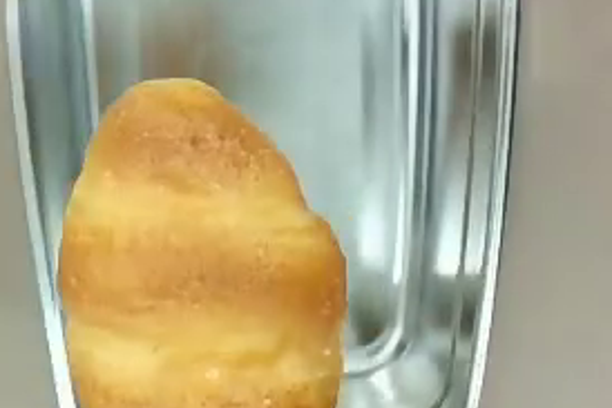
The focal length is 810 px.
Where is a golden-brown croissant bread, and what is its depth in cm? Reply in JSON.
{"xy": [202, 275], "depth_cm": 10.8}
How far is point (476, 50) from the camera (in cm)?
21.2
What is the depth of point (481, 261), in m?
0.223
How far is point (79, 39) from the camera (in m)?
0.240
